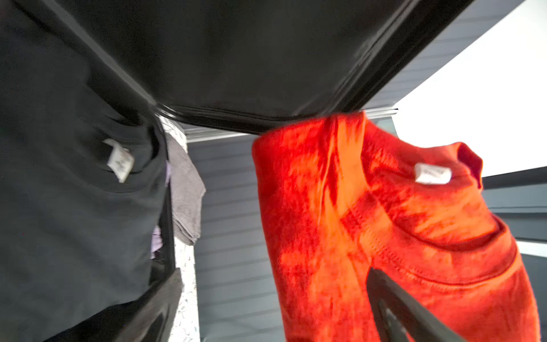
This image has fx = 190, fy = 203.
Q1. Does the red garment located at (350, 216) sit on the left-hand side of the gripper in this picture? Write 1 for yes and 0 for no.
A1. 0

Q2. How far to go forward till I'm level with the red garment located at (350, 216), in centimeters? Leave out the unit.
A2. 4.9

